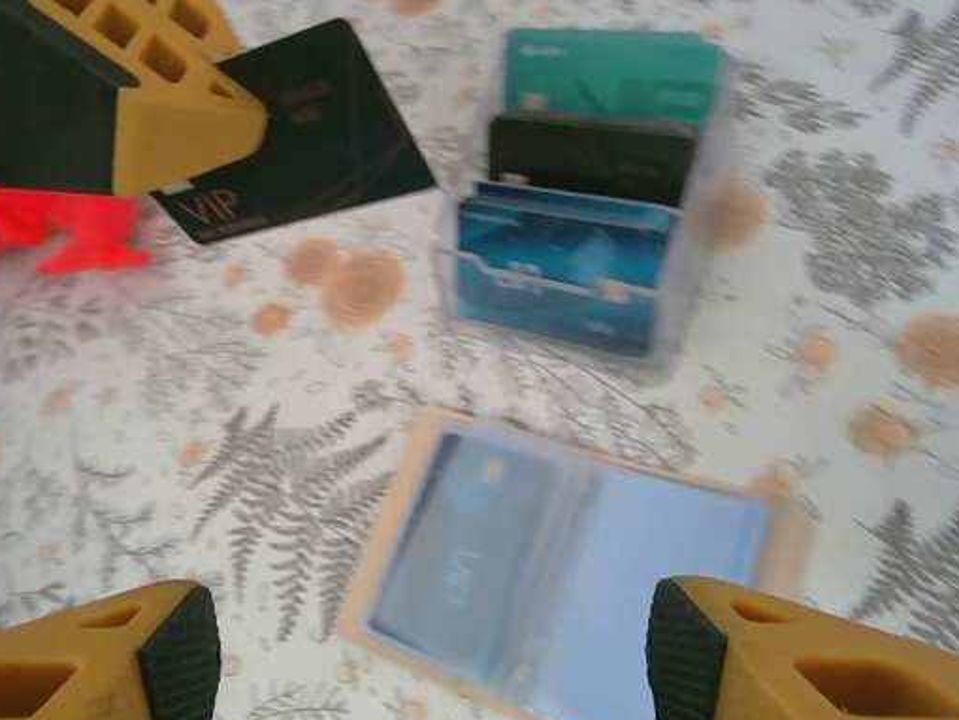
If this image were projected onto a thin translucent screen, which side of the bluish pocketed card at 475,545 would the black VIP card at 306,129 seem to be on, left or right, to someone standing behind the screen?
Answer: right
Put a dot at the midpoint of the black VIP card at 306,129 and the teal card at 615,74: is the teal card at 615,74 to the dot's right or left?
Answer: right
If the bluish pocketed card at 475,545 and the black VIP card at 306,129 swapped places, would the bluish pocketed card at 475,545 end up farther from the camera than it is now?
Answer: no
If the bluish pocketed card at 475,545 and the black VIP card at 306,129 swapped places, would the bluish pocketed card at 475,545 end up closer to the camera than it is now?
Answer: yes
